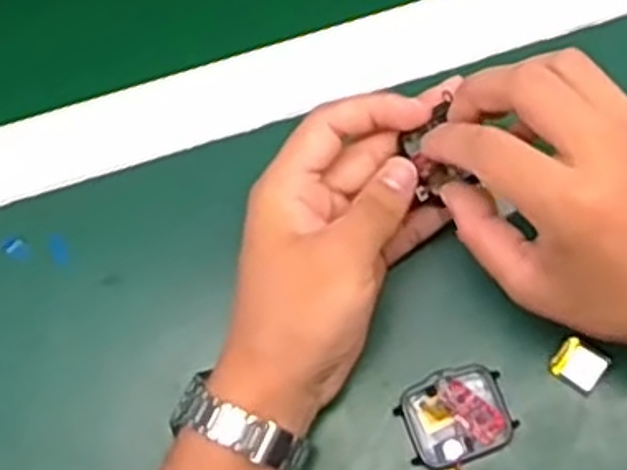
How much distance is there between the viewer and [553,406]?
42.7cm

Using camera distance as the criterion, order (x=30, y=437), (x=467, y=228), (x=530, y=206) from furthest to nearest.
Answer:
1. (x=30, y=437)
2. (x=467, y=228)
3. (x=530, y=206)

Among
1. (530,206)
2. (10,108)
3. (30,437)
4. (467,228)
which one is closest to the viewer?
(530,206)

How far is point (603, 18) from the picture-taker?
475mm

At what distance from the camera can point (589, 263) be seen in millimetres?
348

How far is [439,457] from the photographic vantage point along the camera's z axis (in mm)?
420

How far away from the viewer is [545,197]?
342mm

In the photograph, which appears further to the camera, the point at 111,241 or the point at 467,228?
the point at 111,241

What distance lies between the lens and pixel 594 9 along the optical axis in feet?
1.572

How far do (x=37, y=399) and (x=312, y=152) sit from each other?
17.6 cm

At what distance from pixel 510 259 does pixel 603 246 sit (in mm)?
46

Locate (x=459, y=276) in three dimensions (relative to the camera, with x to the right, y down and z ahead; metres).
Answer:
(0.068, 0.019, 0.449)

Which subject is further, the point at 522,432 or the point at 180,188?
the point at 180,188

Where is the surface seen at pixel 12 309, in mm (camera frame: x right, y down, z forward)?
(-142, 35, 464)

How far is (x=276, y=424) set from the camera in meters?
0.387

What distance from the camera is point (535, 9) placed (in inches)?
19.38

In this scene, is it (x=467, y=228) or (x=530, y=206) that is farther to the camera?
(x=467, y=228)

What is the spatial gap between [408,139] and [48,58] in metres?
0.208

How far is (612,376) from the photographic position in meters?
0.427

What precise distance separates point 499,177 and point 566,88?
43 mm

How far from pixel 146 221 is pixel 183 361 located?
71 millimetres

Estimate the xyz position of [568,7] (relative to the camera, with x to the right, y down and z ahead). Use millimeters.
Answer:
(130, -116, 485)

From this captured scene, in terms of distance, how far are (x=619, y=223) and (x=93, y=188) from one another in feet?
0.850
